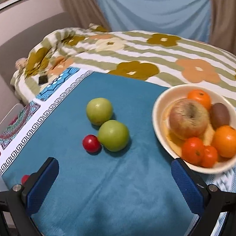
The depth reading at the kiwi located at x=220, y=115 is 20.1 centimeters.
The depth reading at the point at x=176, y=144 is 21.8 centimeters.
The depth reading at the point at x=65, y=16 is 123.4 centimeters.
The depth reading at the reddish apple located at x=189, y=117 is 18.1 centimeters.
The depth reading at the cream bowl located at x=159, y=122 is 23.3 centimeters.
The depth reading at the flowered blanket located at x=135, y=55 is 82.5 centimeters.
